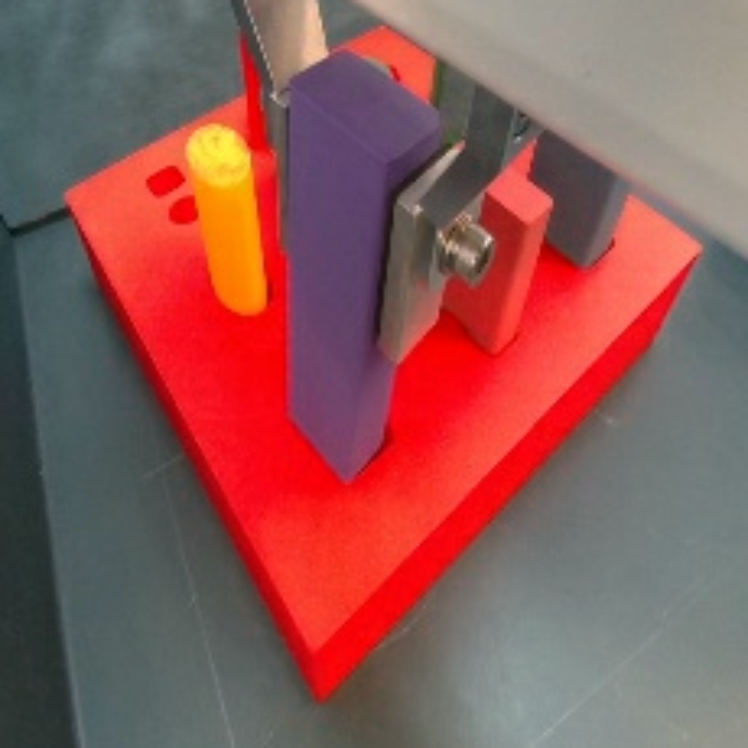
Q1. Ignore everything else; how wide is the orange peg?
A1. 1.0 in

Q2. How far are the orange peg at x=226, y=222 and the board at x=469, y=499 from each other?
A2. 4.8 in

